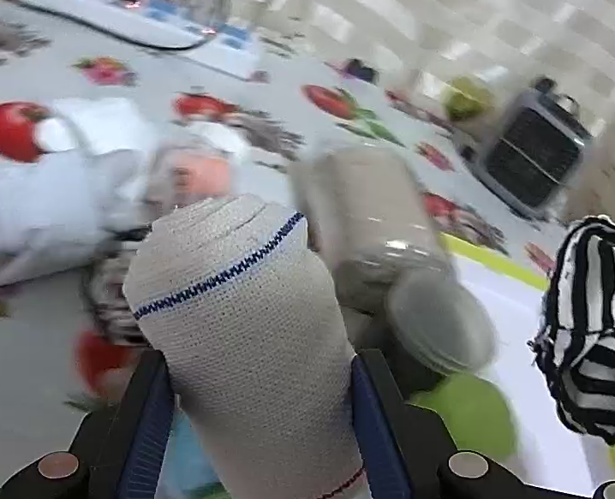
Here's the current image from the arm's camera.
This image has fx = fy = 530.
Prompt: Determine the distance from the surface at (319, 359) to the surface at (432, 359).
Response: About 0.166 m

Prompt: Note to self: check how much farther the surface at (319, 359) is from the camera than the surface at (107, 427).
Response: About 0.024 m

Prompt: Does the surface at (432, 359) lie beyond 0.1 m of the camera?
Response: Yep

Prompt: Need to know the nearer one: the surface at (494, 213) or the surface at (451, 103).
Response: The surface at (494, 213)

